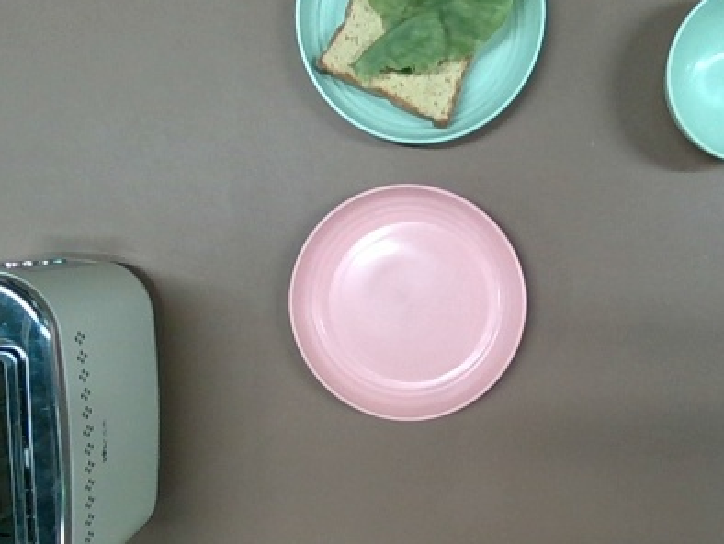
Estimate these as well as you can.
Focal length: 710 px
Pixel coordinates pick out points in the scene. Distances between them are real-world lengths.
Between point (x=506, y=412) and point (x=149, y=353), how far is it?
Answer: Best guess: 12.2 inches.
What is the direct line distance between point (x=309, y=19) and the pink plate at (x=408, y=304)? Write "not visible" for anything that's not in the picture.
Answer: 9.7 inches or so.
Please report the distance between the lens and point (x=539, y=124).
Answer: It's roughly 23.5 inches from the lens.
